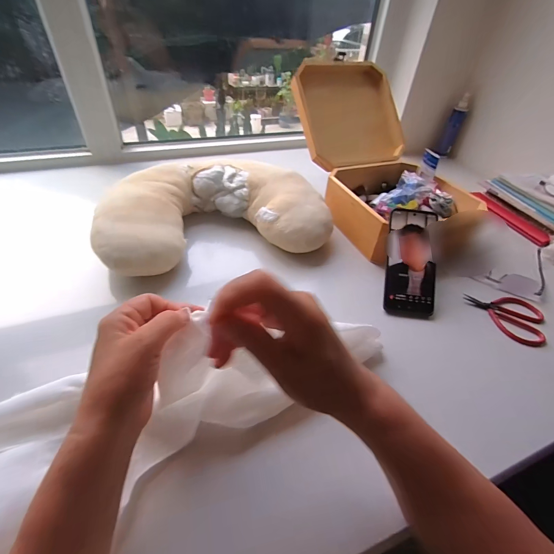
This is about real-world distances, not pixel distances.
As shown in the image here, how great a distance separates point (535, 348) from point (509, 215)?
1.304 feet

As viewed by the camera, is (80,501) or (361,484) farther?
(361,484)

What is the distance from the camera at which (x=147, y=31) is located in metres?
1.208

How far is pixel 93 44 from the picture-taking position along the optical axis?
2.095 ft

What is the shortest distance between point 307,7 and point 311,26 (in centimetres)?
7.4

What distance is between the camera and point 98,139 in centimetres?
74.9

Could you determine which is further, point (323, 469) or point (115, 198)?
point (115, 198)

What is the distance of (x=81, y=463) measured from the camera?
0.199 meters

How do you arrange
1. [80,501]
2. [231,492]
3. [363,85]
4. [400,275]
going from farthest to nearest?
[363,85]
[400,275]
[231,492]
[80,501]

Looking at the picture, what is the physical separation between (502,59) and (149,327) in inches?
41.67

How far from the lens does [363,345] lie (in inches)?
14.53

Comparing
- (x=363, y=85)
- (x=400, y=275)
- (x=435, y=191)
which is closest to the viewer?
(x=400, y=275)

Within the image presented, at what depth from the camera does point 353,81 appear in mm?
737

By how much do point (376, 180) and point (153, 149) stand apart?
23.21 inches

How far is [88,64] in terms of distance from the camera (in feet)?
2.140

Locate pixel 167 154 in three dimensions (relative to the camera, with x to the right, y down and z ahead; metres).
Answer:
(-0.303, -0.339, 0.845)

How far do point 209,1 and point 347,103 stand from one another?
103.9cm

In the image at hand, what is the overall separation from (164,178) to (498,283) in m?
0.622

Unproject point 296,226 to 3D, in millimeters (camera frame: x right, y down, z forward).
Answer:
(33, -85, 516)

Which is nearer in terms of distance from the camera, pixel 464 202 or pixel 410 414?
pixel 410 414

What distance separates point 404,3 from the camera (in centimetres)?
80.9

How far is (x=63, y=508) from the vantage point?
189 mm

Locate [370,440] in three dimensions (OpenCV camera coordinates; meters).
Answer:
(0.071, 0.125, 0.233)
